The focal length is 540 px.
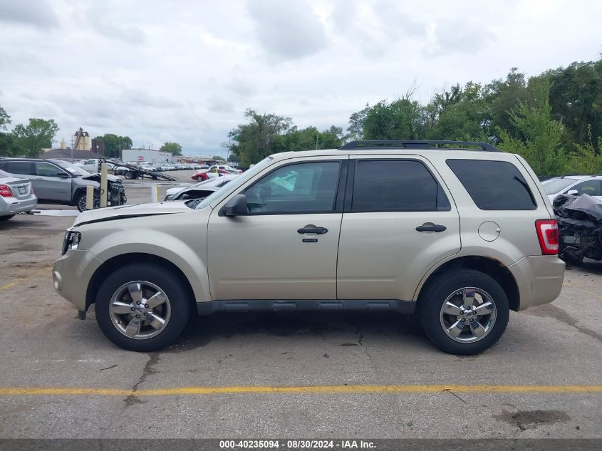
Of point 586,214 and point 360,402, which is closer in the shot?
point 360,402

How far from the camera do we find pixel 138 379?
4.36 metres

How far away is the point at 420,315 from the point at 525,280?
1000mm

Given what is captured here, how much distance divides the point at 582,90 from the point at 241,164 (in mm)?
46371

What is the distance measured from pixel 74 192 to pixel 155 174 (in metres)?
19.1

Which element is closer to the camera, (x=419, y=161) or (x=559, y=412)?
(x=559, y=412)

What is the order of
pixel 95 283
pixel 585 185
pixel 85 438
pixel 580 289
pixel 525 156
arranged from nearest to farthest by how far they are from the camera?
pixel 85 438 → pixel 95 283 → pixel 580 289 → pixel 585 185 → pixel 525 156

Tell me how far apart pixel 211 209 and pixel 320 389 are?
1859 mm

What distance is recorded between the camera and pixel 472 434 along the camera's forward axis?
3.56 m

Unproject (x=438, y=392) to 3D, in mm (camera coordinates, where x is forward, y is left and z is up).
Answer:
(4199, -1074, -1302)

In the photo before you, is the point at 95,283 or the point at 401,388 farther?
the point at 95,283

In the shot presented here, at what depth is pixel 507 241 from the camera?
489cm

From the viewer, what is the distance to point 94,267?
4852mm

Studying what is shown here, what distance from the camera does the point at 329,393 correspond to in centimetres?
414

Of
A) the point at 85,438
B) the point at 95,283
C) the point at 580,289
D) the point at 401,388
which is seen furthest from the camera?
the point at 580,289

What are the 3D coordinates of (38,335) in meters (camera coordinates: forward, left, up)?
(5.37, 2.62, -1.10)

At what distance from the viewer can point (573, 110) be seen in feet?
124

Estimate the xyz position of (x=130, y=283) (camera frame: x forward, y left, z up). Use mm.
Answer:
(4832, 1537, -519)

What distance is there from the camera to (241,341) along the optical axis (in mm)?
5312

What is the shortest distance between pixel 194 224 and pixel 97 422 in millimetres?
1851

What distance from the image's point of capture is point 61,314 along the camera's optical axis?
6117mm

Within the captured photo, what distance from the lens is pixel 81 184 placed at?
1719 cm

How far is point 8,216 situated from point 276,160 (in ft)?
35.5
